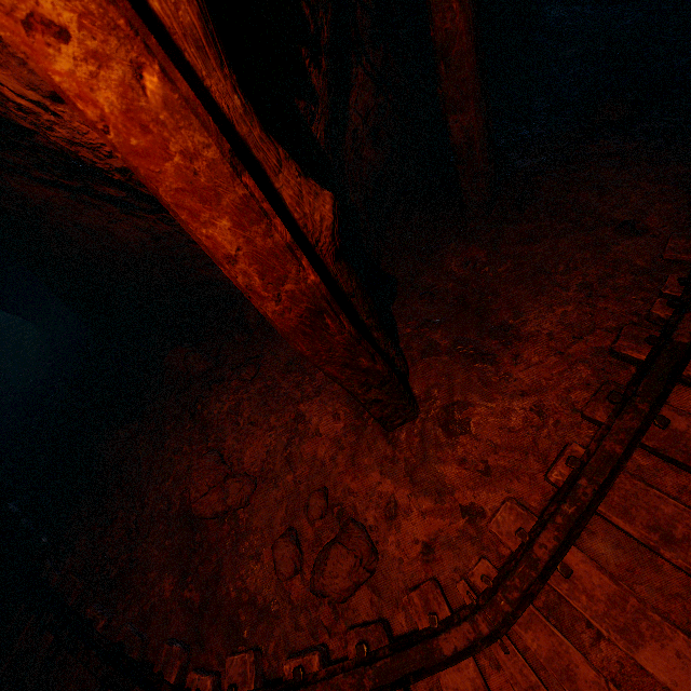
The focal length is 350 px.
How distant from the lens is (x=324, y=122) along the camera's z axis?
7.21 ft

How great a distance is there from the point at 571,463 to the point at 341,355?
1254 millimetres

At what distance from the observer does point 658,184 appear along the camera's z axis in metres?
2.29

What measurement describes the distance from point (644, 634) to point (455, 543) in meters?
0.76

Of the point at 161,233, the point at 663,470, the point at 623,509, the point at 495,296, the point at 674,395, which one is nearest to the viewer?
the point at 623,509

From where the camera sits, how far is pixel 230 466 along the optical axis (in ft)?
8.35

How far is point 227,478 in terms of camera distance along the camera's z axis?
94.7 inches

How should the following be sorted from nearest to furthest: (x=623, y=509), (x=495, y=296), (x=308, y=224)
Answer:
(x=308, y=224) < (x=623, y=509) < (x=495, y=296)

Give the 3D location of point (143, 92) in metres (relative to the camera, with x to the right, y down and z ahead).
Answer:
(-0.41, -0.51, 0.69)

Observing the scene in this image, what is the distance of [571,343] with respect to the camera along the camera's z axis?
2.12 m

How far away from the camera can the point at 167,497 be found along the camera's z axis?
2.64 m

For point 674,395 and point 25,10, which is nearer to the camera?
point 25,10

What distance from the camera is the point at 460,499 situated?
192 centimetres

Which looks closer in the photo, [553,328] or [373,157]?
[553,328]

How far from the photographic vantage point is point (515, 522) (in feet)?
5.54

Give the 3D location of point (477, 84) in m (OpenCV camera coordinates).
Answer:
(0.82, -1.62, 2.15)

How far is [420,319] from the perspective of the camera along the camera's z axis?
2.64m

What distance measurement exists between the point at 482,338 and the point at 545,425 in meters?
0.69

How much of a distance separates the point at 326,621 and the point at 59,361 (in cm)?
495

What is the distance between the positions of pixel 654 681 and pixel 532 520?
0.62 m

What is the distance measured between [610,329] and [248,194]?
218 cm

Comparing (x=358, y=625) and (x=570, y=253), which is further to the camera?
(x=570, y=253)

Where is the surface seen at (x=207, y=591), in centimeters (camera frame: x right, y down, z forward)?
(-87, 156, 219)
